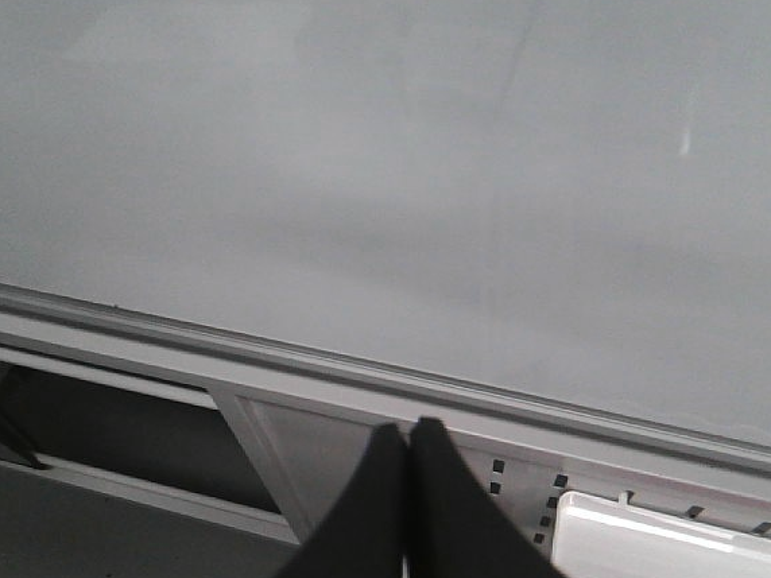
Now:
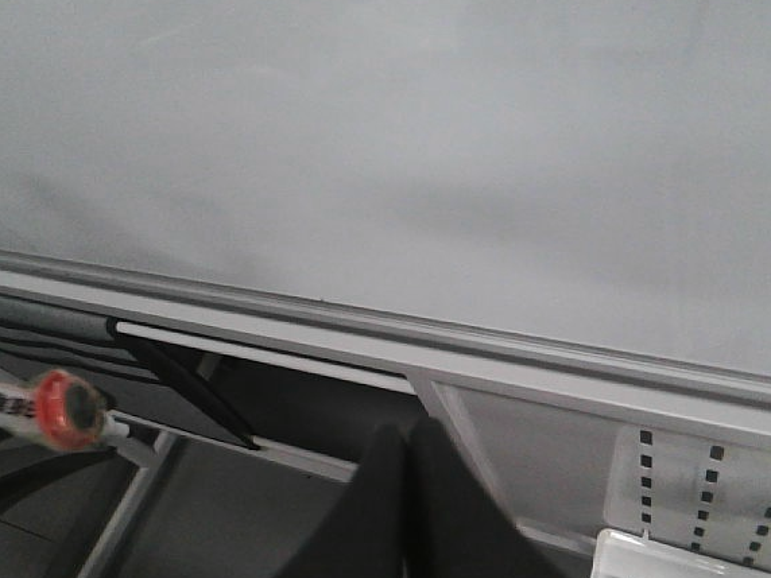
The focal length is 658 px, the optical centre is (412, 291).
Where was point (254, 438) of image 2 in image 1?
[40, 457]
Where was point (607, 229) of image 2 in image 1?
[404, 255]
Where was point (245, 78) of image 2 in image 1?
[35, 64]
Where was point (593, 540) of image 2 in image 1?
hidden
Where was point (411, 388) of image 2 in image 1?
[213, 403]
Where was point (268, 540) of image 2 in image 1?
[51, 569]
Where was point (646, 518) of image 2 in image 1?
hidden
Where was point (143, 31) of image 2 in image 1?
out of view
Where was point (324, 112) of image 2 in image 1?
[123, 111]
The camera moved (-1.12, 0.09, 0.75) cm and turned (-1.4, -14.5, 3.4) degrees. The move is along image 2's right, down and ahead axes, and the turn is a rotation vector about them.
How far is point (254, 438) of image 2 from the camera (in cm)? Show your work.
Match in image 1: (40, 457)
Lens distortion: small
With the camera's turn undone = (40, 457) rotated by (1.4, 14.5, -3.4) degrees = (246, 440)
Disparity in x = 246 - 254 = -8 px, too small to triangulate
Depth by eye: about 80.0 cm
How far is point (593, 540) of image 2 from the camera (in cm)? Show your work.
Match in image 1: hidden, so can't triangulate
Depth by eye: about 64.7 cm
